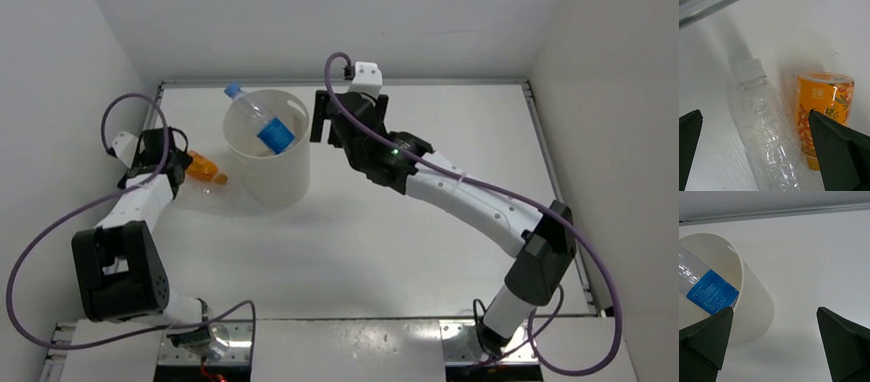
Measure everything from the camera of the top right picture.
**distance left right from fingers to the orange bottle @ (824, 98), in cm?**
Right by 7.0 cm.

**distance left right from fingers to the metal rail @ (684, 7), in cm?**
Left by 9.3 cm.

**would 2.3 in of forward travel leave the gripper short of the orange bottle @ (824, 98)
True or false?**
False.

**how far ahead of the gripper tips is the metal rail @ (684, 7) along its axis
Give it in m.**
0.156 m.

